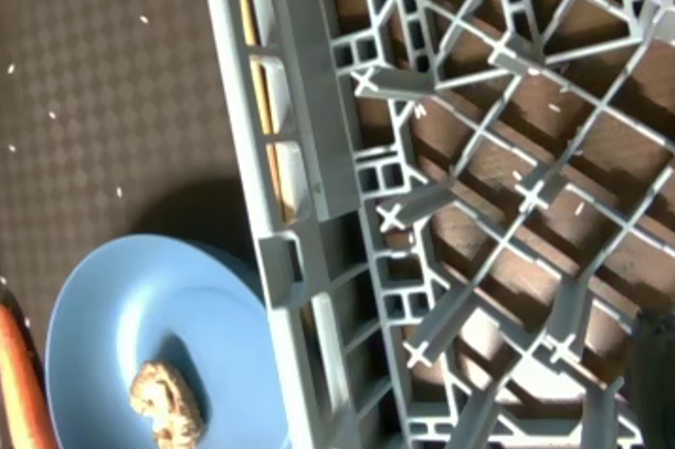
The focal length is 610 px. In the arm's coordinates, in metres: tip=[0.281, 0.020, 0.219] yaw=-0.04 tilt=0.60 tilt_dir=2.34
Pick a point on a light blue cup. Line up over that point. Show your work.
Light blue cup: at (159, 302)
Going straight down, the gripper lands at: (519, 202)
Gap right in the picture ≈ -0.224 m
Gap up in the picture ≈ -0.081 m
Picture right, in the arm's axes = (cos(yaw), sin(yaw)) = (cos(-0.04), sin(-0.04)) = (0.999, -0.040)
Picture up, in the arm's axes = (-sin(yaw), cos(yaw)) = (0.040, 0.999)
Move = gap right × picture right + gap up × picture up = -0.224 × (0.999, -0.040) + (-0.081) × (0.040, 0.999) = (-0.227, -0.072) m
Target = tip + move = (0.281, 0.020) + (-0.227, -0.072) = (0.054, -0.052) m
Length of the move = √((-0.227)² + (-0.072)²) = 0.238 m
Lined up before moving (within 0.02 m)? 0.238 ≥ 0.02, so no
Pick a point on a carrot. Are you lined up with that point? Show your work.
Carrot: at (29, 425)
Going straight down, the gripper lands at: (519, 202)
Gap right in the picture ≈ -0.335 m
Gap up in the picture ≈ -0.184 m
Picture right, in the arm's axes = (cos(yaw), sin(yaw)) = (cos(-0.04), sin(-0.04)) = (0.999, -0.040)
Picture up, in the arm's axes = (-sin(yaw), cos(yaw)) = (0.040, 0.999)
Move = gap right × picture right + gap up × picture up = -0.335 × (0.999, -0.040) + (-0.184) × (0.040, 0.999) = (-0.342, -0.170) m
Target = tip + move = (0.281, 0.020) + (-0.342, -0.170) = (-0.061, -0.150) m
Length of the move = √((-0.342)² + (-0.170)²) = 0.382 m
Lined up (within 0.02 m)? 0.382 ≥ 0.02, so no
